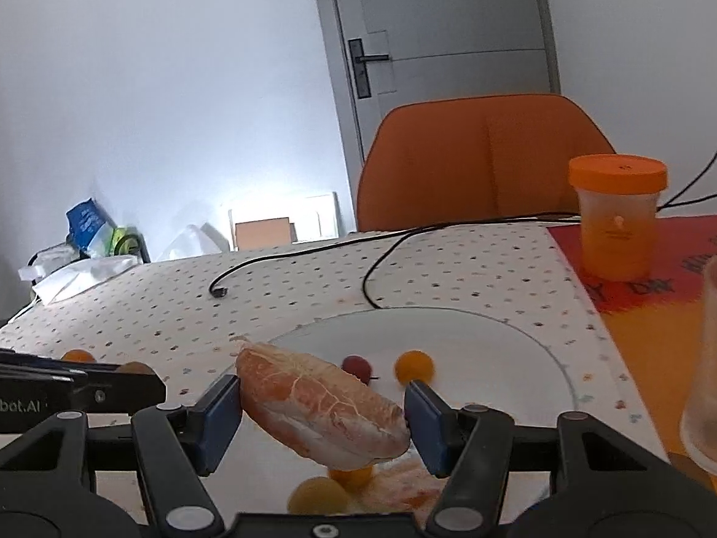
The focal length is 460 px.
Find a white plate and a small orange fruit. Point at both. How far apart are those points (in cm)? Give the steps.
White plate: at (488, 363), depth ≈ 26.4 cm
Small orange fruit: at (413, 365), depth ≈ 27.7 cm
Offset across the image ≈ 4.5 cm
Depth offset = 27.7 - 26.4 = 1.3 cm
Straight-line distance = sqrt(offset across the image^2 + depth offset^2) = sqrt(4.5^2 + 1.3^2) = 4.7 cm
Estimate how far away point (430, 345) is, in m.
0.297
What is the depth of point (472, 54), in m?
1.523
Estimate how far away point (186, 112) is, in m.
1.779
